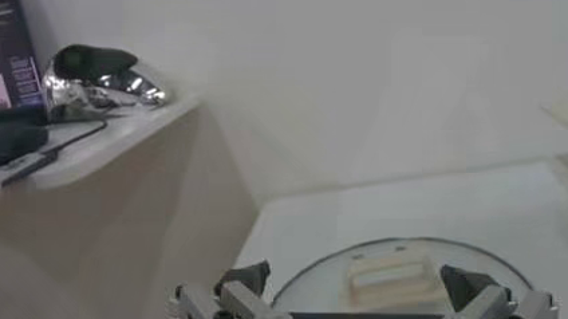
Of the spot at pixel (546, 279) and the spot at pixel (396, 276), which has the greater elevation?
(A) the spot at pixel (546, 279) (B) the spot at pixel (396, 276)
B
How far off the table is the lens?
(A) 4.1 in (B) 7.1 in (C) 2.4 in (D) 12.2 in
D
